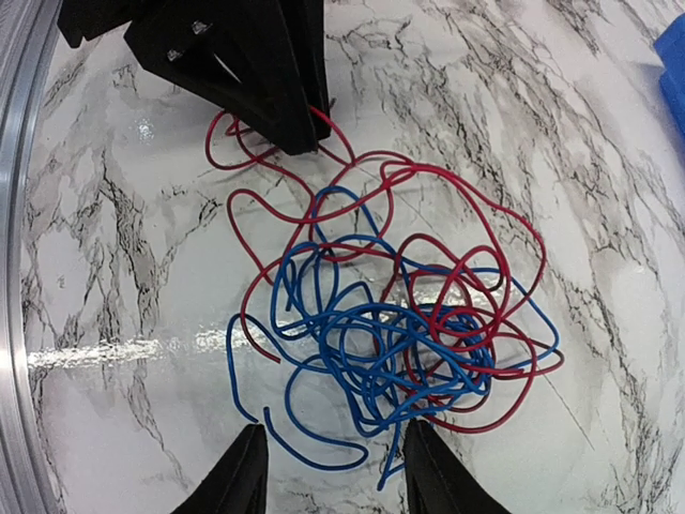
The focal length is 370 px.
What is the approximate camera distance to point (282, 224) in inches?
6.41

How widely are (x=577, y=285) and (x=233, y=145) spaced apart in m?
0.183

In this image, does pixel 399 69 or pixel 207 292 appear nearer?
pixel 207 292

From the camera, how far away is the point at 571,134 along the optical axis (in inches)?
6.70

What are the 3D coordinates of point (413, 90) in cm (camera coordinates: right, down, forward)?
(4.1, -8.5, 17.6)

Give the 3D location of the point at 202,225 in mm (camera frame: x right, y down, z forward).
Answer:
(-61, -13, 164)

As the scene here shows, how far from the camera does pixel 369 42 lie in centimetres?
18.3

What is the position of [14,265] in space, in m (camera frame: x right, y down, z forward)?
(-0.191, 0.006, 0.164)

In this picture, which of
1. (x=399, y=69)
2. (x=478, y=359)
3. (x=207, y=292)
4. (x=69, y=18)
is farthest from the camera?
(x=399, y=69)

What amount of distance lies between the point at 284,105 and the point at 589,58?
0.212m

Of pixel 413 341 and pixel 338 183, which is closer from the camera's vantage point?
pixel 413 341

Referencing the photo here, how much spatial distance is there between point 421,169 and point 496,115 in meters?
0.057

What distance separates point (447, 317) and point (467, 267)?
0.081ft

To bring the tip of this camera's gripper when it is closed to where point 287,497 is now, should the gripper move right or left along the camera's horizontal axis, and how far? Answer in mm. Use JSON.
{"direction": "left", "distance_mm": 22}

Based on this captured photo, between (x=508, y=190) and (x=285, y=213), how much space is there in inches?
4.23

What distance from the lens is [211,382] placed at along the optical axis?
0.491 ft

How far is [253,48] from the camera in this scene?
4.10 inches

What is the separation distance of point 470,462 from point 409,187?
129 millimetres

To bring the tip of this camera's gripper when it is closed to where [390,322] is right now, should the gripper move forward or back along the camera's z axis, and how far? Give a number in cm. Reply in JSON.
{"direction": "forward", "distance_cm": 5.5}

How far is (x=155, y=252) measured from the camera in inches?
6.37

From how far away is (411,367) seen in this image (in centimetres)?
14.8

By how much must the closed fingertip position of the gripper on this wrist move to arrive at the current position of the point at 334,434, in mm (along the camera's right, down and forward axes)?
(-1, 25, 51)

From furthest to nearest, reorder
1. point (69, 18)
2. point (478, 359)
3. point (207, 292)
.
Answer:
point (207, 292) > point (478, 359) > point (69, 18)

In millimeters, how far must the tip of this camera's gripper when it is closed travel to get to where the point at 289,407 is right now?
59

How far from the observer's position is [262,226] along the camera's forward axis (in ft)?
0.534

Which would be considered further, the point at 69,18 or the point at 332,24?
the point at 332,24

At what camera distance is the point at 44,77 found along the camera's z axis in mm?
192
